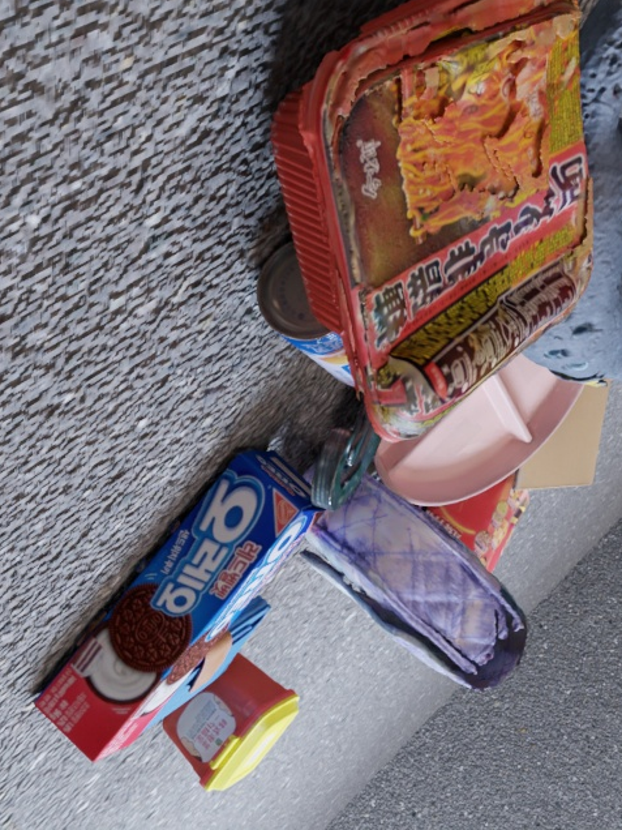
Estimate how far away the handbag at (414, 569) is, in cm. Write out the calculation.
Endpoints: (325, 511), (508, 674)
Physical span: about 16.5 cm
Apparent span = sqrt((508 - 325)^2 + (674 - 511)^2) = 245 px
Focal length: about 1200 px
Depth = focal length * physical span / apparent span = 1200 * 16.5 / 245 = 80.8 cm
